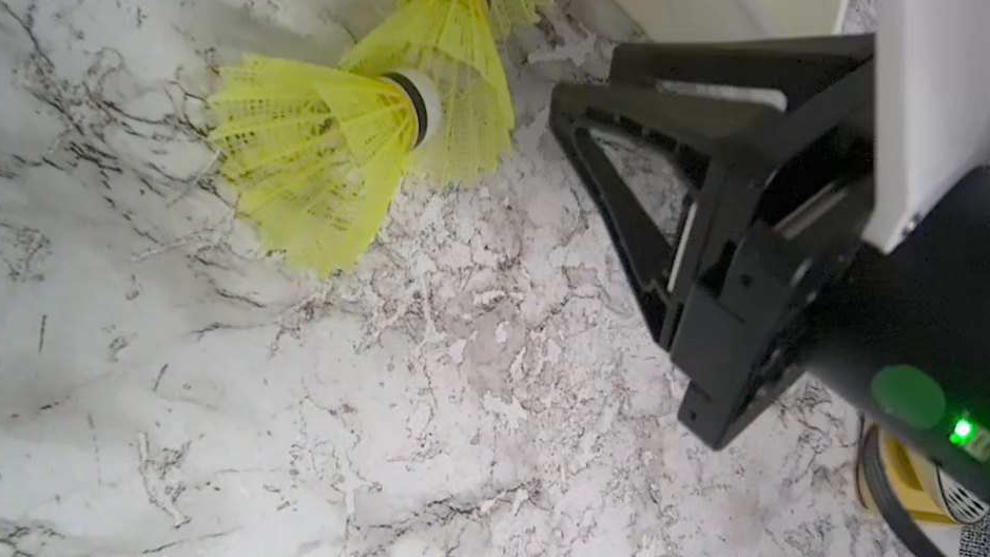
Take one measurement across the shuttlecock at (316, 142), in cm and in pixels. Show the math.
Actual size ≈ 6.2 cm
Edges: (220, 82), (394, 191)
Size in the image = √((394 − 220)² + (191 − 82)²) = 205 px
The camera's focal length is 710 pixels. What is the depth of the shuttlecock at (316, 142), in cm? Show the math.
Depth = focal length × actual size ÷ size in the image = 710 × 6.2 ÷ 205 = 21.5 cm
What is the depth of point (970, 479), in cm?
15.6
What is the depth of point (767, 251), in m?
0.145
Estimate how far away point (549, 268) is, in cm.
32.6
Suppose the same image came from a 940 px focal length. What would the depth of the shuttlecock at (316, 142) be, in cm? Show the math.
Depth = focal length × actual size ÷ size in the image = 940 × 6.2 ÷ 205 = 28.4 cm
